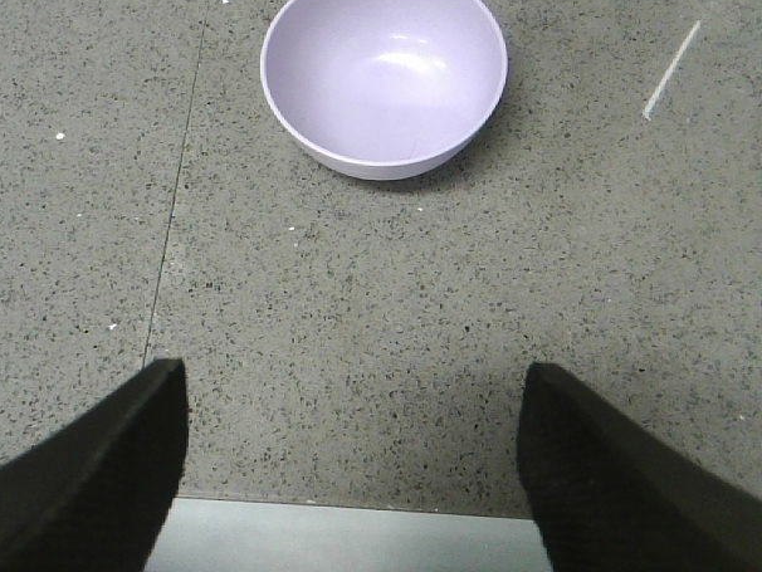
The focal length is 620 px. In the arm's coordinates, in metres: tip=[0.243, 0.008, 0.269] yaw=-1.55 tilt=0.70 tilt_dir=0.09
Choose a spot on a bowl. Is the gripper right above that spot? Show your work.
Bowl: at (382, 62)
Spot straight below the gripper: (374, 443)
Error right in the image ≈ 0.003 m
Error up in the image ≈ 0.227 m
Image right, in the arm's axes = (cos(yaw), sin(yaw)) = (cos(-1.55), sin(-1.55)) = (0.021, -1.000)
Image up, in the arm's axes = (-sin(yaw), cos(yaw)) = (1.000, 0.021)
Move = error right * image right + error up * image up = 0.003 * (0.021, -1.000) + 0.227 * (1.000, 0.021) = (0.227, 0.002) m
Target = tip + move = (0.243, 0.008) + (0.227, 0.002) = (0.470, 0.010) m
Length of the move = sqrt(0.227^2 + 0.002^2) = 0.227 m
Lined up (within 0.02 m)? 0.227 >= 0.02, so no
